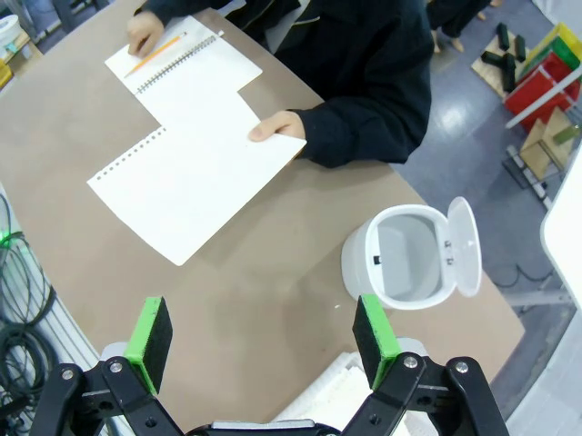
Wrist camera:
**Question:** How far is the spot at pixel (169,47) from where the picture was taken in metres? Return JSON.
**Answer:** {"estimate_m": 0.580}

**Question:** Does the camera see the spot at pixel (481,401) at a greater distance than the spot at pixel (197,41)? Return JSON.
**Answer:** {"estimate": false}

**Question:** What's the distance from my viewpoint to the spot at pixel (573,258) in metres? Return JSON.
**Answer:** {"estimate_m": 0.565}

